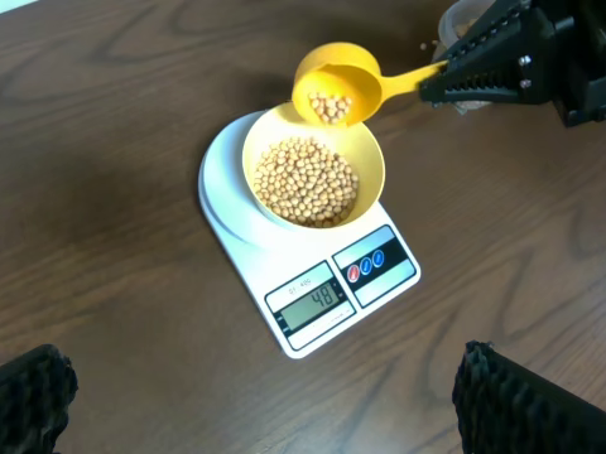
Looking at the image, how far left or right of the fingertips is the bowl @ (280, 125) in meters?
right 0.011
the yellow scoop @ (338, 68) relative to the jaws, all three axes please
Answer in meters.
right 0.049; up 0.046; forward 0.231
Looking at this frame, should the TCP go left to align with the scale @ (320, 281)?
no
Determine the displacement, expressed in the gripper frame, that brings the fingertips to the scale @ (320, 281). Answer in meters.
right 0.046; down 0.134; forward 0.239
